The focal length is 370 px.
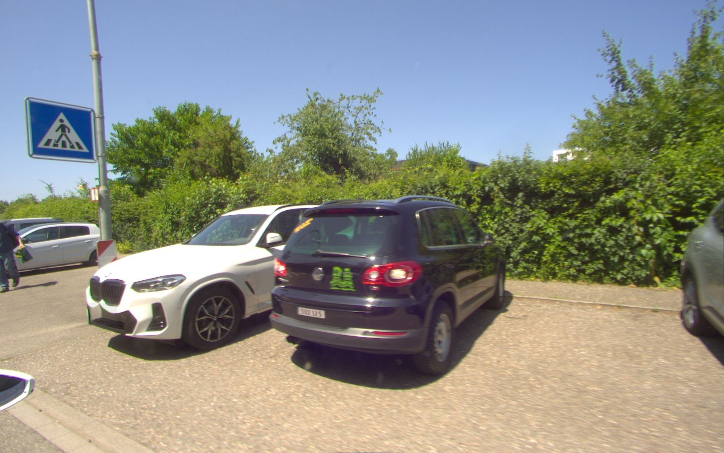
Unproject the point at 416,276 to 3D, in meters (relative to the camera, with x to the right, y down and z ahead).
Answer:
(0.45, 0.35, 3.12)

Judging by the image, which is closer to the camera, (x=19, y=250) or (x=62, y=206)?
(x=19, y=250)

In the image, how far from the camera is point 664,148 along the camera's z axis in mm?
7801

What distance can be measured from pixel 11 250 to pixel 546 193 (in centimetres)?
1217

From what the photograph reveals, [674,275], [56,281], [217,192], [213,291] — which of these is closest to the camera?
[213,291]

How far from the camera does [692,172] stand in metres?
5.95

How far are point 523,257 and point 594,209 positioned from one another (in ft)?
5.01

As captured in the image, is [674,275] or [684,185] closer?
[684,185]

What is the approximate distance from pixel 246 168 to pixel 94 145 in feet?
42.4

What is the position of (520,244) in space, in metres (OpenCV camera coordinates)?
(3.25, 0.21, 7.60)

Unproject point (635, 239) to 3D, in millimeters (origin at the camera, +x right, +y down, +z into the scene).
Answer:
(4856, 110, 6591)

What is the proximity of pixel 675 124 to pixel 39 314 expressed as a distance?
1263 cm

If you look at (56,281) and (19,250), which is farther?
(56,281)

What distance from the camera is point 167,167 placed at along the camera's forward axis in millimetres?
26261

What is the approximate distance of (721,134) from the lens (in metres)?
6.68

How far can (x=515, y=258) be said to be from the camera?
756 centimetres

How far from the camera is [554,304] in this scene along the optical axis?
587 cm

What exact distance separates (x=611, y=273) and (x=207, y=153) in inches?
648

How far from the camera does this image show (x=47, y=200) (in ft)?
72.4

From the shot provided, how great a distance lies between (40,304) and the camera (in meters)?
7.14

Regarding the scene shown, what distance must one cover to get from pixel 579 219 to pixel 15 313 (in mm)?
10396

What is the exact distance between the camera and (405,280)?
10.5 ft

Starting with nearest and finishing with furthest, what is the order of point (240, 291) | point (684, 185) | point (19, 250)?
point (240, 291) → point (684, 185) → point (19, 250)
